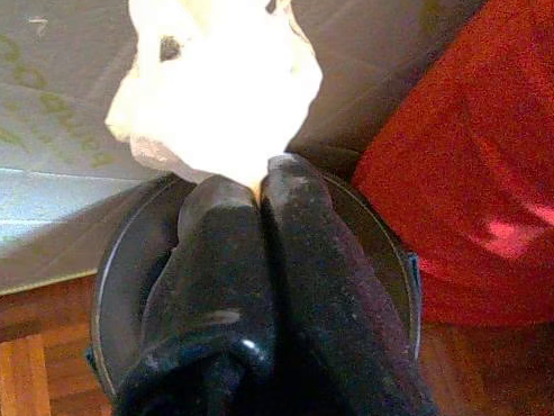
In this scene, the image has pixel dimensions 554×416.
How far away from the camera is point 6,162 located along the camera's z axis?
324mm

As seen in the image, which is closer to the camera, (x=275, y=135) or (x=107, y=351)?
(x=275, y=135)

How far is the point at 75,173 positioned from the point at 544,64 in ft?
1.083

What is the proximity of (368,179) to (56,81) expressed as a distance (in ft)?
0.854

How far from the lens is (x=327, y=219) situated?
0.233ft

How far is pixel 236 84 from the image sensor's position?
0.311 feet

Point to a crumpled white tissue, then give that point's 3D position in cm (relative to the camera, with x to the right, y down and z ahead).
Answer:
(218,90), at (-1.2, -2.4, 9.3)

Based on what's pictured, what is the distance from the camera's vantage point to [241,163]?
0.093 metres

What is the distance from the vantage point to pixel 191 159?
90 mm

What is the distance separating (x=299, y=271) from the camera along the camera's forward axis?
61 millimetres

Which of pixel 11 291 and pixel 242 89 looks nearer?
pixel 242 89

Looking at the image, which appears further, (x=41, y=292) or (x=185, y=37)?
(x=41, y=292)

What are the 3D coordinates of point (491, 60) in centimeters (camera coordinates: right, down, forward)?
(10.6, -7.3, 23.2)

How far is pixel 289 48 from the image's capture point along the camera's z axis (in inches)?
4.01

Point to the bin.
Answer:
[129,279]

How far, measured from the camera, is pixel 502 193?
0.939 feet

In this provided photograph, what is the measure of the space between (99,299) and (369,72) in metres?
0.310

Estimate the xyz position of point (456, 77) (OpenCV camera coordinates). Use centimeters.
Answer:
(10.0, -7.3, 26.0)

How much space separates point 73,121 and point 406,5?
0.230 metres
